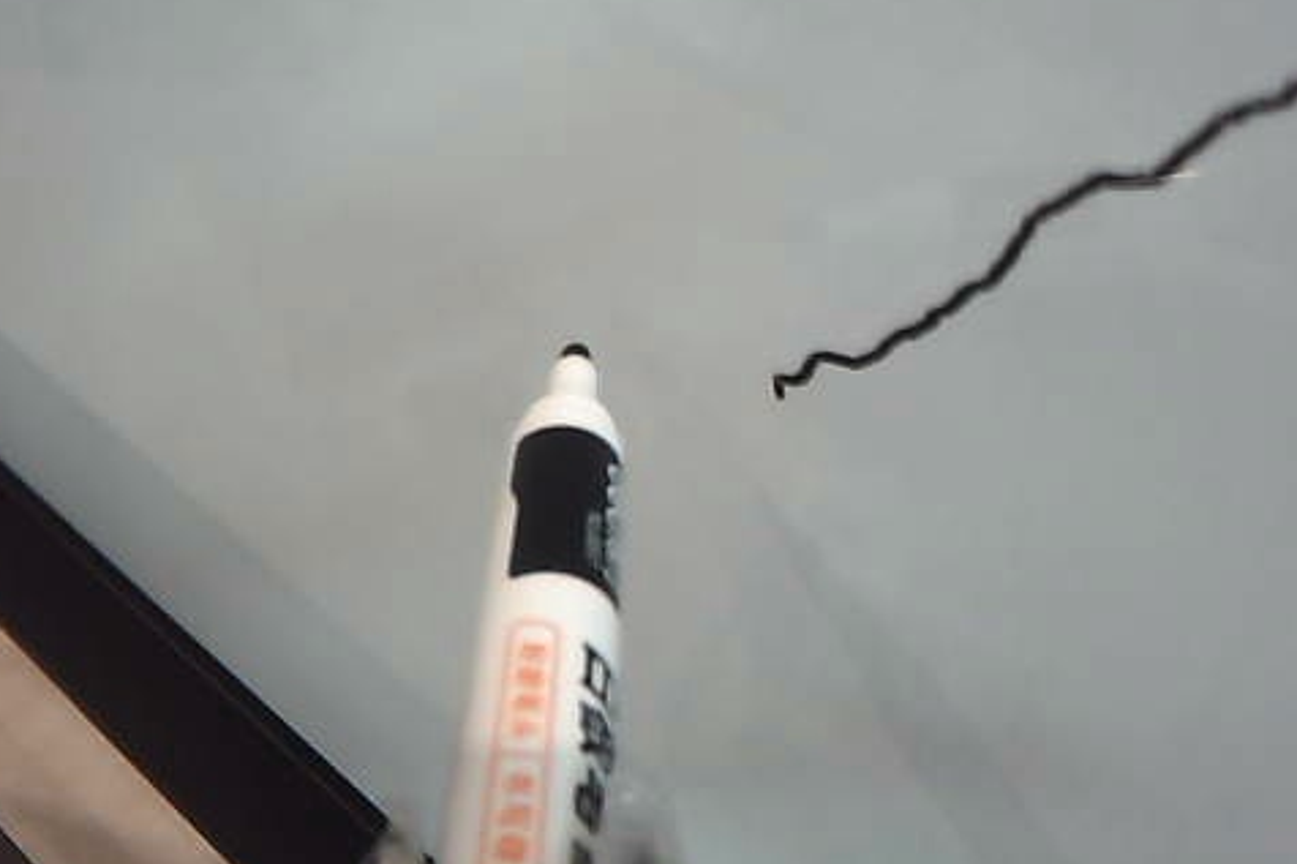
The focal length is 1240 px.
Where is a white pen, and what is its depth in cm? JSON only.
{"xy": [535, 767], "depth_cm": 10.1}
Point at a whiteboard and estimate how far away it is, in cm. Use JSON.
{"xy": [232, 85], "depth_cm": 26.9}
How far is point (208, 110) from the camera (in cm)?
27.8
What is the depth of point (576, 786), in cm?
10.1
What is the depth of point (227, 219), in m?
0.29
